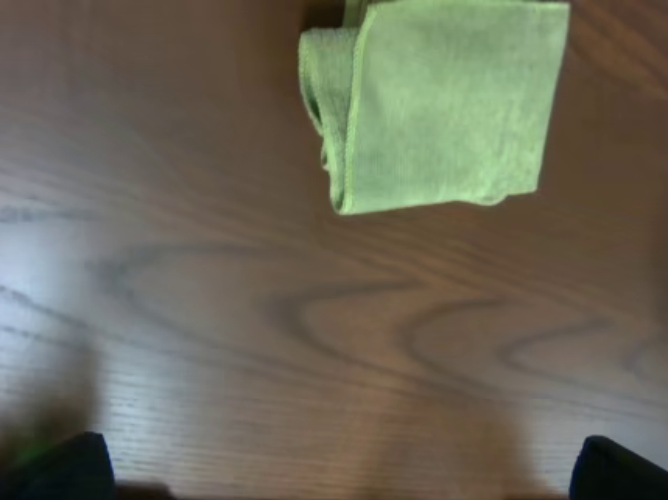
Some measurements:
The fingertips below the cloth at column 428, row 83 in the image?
yes

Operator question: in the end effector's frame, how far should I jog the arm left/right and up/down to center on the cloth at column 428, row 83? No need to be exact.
right by 5 centimetres and up by 5 centimetres

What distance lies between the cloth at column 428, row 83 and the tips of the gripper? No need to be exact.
24 centimetres

